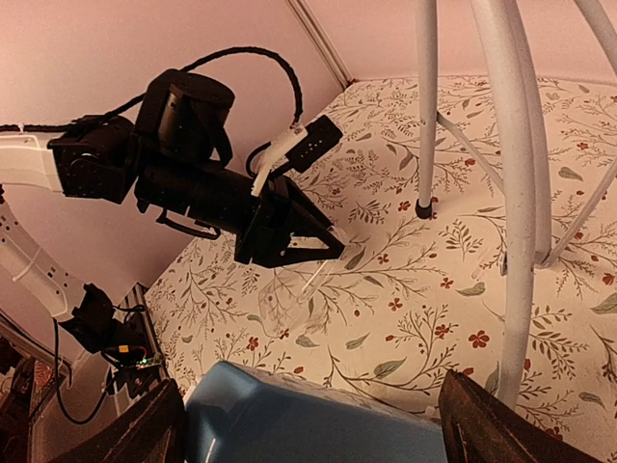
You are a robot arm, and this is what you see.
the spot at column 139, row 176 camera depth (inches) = 10.5
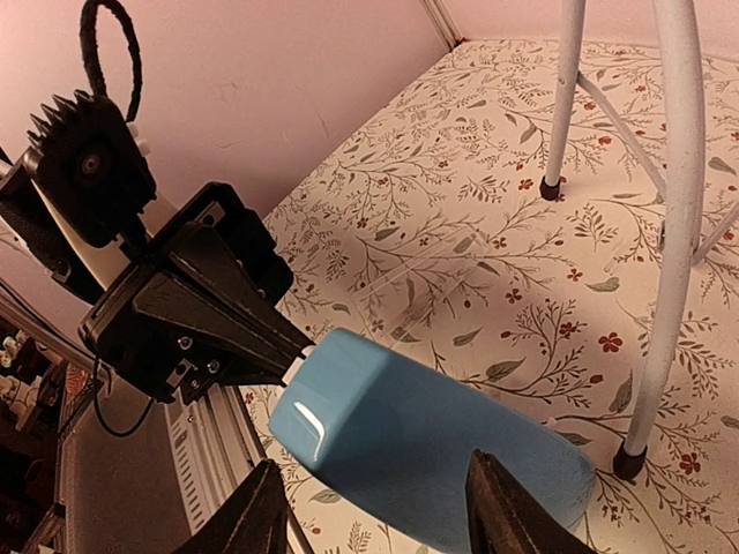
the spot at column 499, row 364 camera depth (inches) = 11.3
